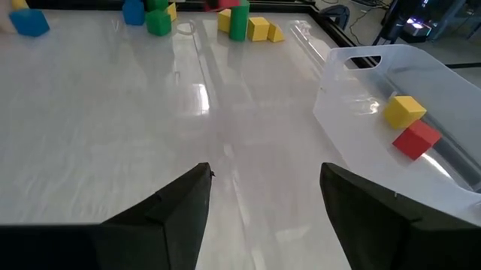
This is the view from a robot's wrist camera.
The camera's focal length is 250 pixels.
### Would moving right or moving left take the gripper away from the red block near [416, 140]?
Left.

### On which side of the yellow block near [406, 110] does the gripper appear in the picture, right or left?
Left.

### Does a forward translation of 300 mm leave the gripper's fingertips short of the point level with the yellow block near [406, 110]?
No.

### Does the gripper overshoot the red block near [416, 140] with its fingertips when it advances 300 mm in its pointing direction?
Yes.

